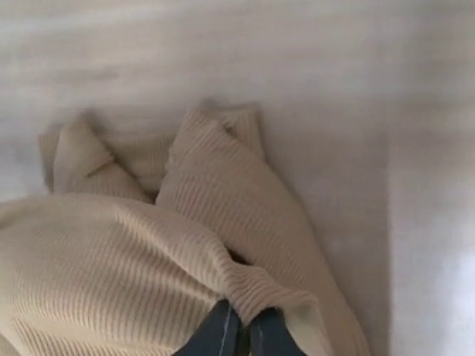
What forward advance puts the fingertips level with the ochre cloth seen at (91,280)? 0.6 inches
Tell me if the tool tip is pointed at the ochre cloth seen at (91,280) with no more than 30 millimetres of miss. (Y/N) N
